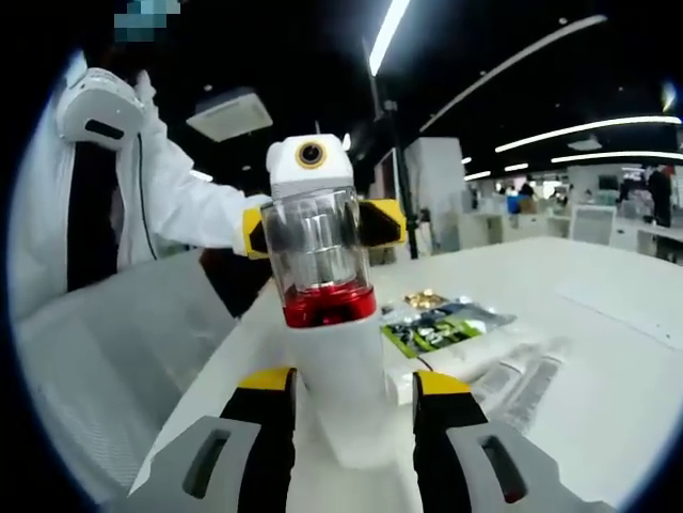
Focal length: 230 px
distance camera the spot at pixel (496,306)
30.3cm
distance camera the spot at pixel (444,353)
18.9cm
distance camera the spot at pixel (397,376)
17.1cm
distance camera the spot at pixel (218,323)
35.5cm
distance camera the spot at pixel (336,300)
8.1cm
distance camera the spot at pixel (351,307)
8.2cm
